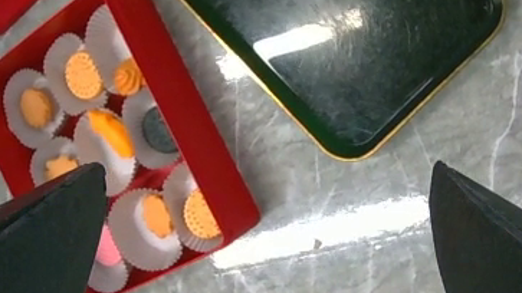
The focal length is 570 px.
Query: Moving left or right — which one takes the gripper away from the round orange cookie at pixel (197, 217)?
Result: Right
Query: In which horizontal direction in the image should the gripper be moved to increase its clearance from the red box at pixel (202, 145)?
Result: Right
Query: Is the gripper's fingertip position short of the round orange cookie after moving 10 centimeters forward?
Result: Yes
